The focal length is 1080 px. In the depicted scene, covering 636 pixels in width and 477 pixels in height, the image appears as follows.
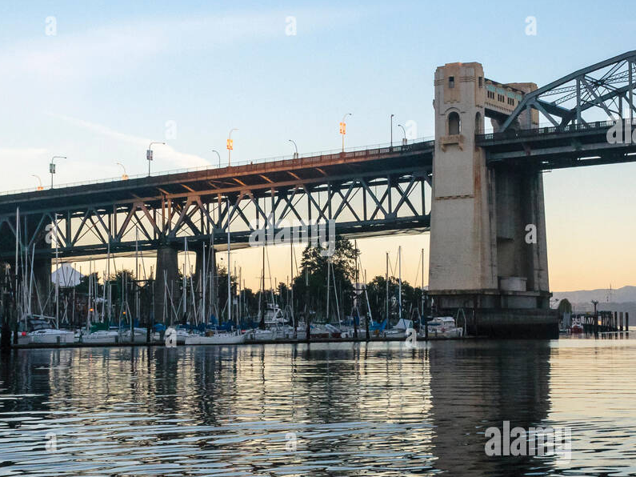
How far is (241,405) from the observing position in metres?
35.9

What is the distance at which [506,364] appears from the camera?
66.0 metres

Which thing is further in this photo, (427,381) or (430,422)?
(427,381)

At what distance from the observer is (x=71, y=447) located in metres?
23.9

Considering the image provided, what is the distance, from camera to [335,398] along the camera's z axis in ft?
128

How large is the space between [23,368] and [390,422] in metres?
37.7

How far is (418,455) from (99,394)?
69.7ft

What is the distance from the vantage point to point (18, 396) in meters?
40.0

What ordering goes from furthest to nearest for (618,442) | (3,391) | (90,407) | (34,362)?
1. (34,362)
2. (3,391)
3. (90,407)
4. (618,442)

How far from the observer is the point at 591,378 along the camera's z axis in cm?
5425

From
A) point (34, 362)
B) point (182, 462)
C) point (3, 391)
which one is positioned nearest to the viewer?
point (182, 462)

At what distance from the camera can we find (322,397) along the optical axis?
39448 mm

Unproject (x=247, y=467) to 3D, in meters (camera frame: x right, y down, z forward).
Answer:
(-1.34, 4.36, 20.43)

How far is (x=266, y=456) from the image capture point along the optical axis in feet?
73.0

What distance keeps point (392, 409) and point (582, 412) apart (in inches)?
231

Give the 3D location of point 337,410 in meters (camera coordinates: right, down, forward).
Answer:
(0.60, 5.38, 33.75)

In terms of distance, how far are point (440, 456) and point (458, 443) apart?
95.6 inches

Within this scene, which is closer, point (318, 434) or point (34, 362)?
point (318, 434)

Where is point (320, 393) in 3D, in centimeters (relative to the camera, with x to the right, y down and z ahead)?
(9, 599, 4166)

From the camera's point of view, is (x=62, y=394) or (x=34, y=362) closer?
(x=62, y=394)

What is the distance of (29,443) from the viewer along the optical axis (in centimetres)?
2471

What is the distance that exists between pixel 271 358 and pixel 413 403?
43.4 metres

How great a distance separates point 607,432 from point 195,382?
25.0 m
